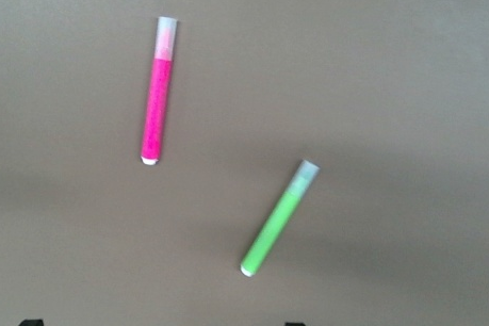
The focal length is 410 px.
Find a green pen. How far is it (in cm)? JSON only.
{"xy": [306, 173], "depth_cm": 39.4}
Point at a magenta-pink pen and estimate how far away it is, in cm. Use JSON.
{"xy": [155, 119], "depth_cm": 37.9}
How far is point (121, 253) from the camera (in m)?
0.43
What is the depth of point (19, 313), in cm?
46.1
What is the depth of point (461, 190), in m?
0.40
